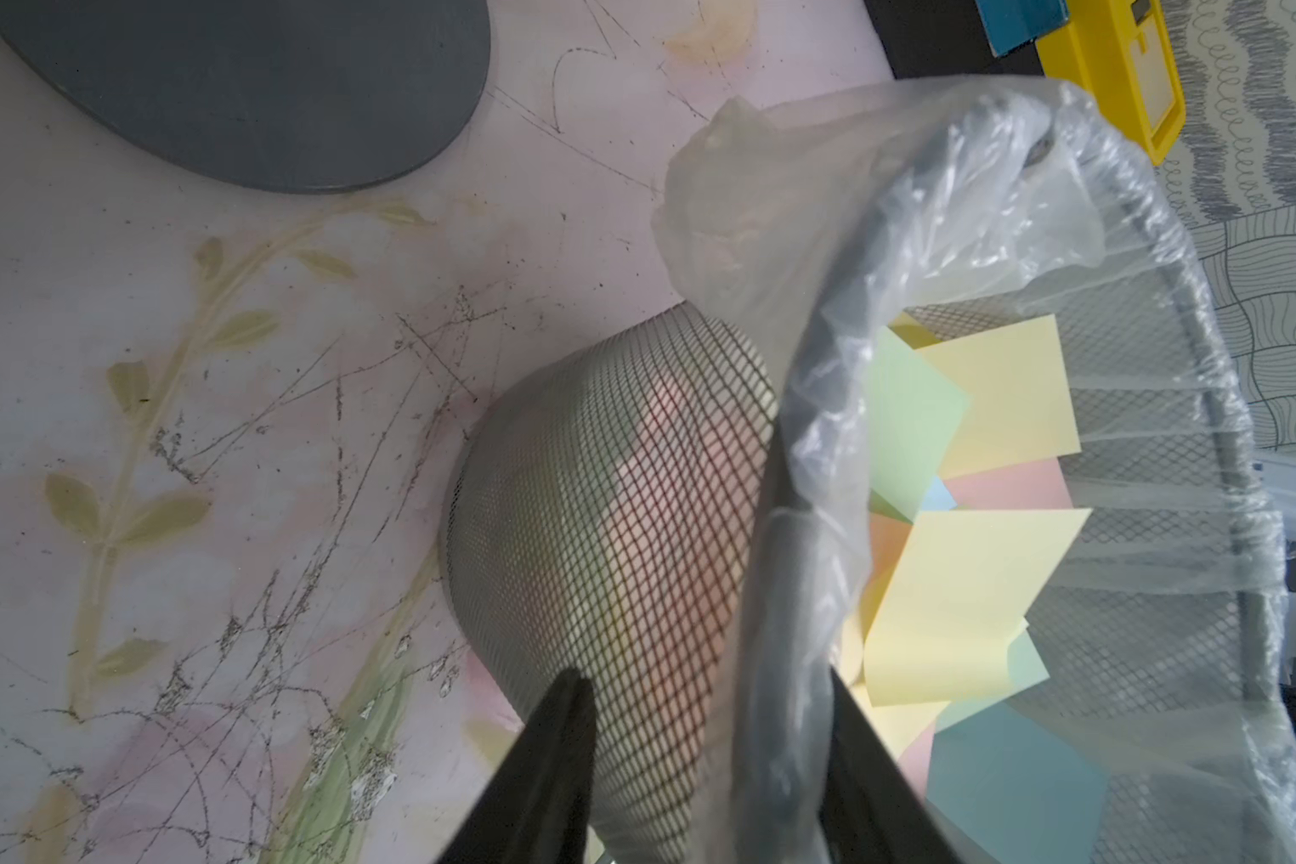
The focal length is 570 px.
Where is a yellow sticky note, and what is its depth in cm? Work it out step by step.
Pixel: (1007, 370)
Edges: (983, 332), (1011, 464)
Size in the image = sqrt((1011 - 983)**2 + (464 - 332)**2) = 135 px
Physical size ~ 5.1 cm
Depth = focal length * physical size / size in the image = 570 * 5.1 / 135 = 21.5 cm
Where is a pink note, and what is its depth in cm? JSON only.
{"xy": [1024, 487], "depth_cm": 22.2}
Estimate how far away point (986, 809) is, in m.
0.202
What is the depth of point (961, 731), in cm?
21.4
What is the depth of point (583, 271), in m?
0.346
